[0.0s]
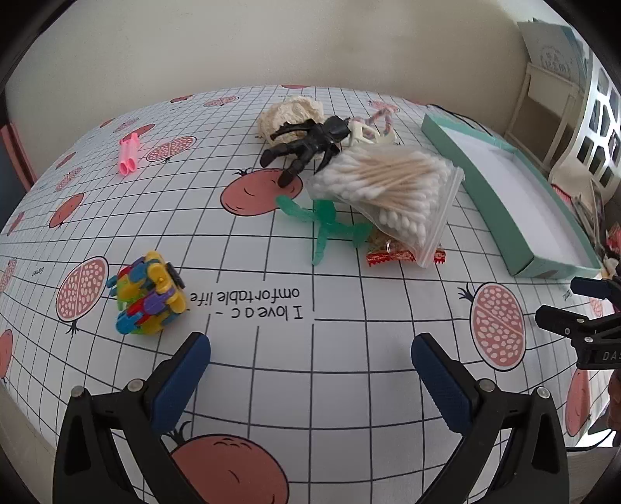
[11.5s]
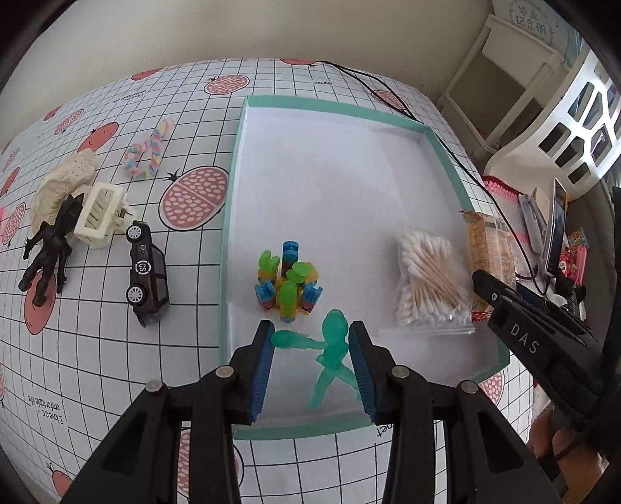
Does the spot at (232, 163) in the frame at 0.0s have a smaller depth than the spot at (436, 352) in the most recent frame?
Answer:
no
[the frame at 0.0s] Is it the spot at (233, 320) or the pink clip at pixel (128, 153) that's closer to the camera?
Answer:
the spot at (233, 320)
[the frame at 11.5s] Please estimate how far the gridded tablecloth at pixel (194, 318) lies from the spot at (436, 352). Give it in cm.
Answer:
~18.6 cm
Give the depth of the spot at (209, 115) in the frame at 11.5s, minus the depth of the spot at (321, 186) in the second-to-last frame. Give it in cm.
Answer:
8.2 cm
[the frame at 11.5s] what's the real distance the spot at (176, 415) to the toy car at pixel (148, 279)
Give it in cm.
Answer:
~9.1 cm
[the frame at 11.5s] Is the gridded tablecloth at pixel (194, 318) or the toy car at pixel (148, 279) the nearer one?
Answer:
the toy car
